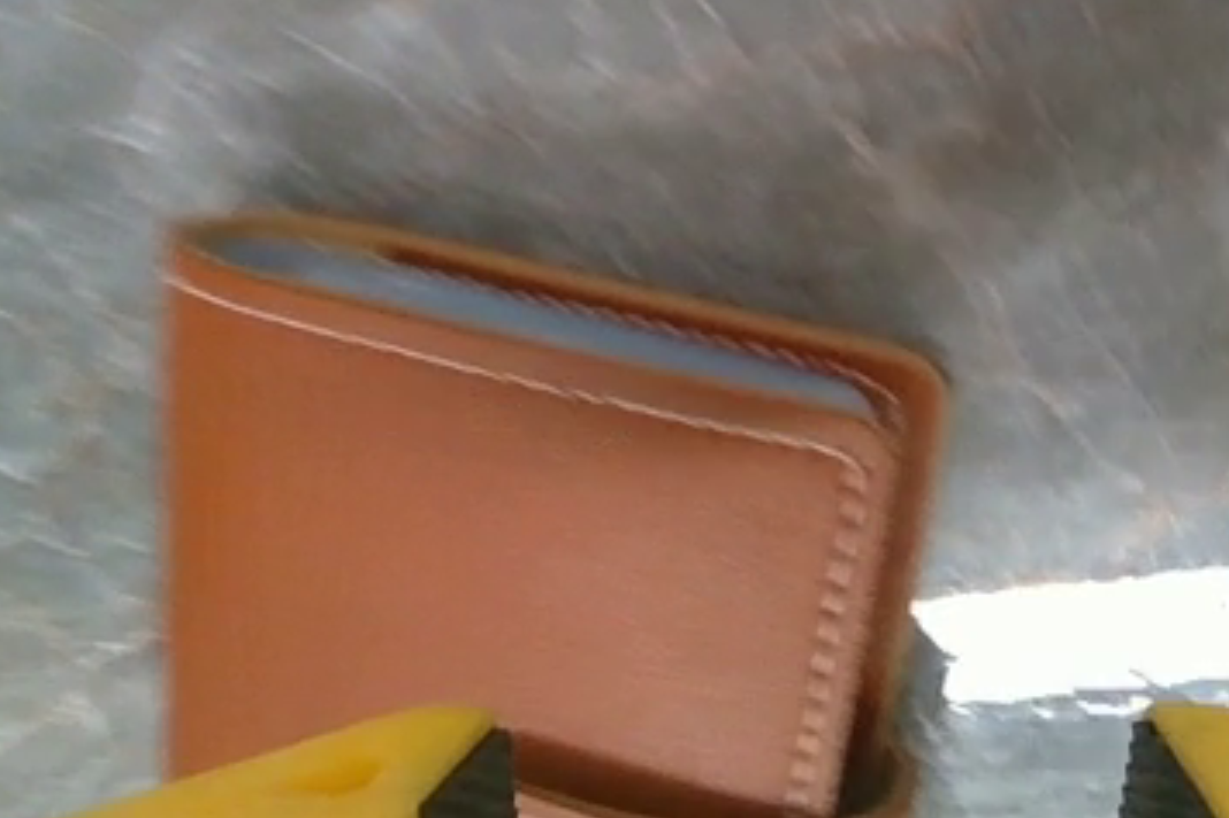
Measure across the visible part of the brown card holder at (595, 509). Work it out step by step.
True size: about 7.4 cm
Opposite edges: (170, 637), (893, 696)
Size in the image = sqrt((893 - 170)^2 + (696 - 637)^2) = 725 px
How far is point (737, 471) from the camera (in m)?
0.114
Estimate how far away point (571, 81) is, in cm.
13.0
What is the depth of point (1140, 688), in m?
0.131
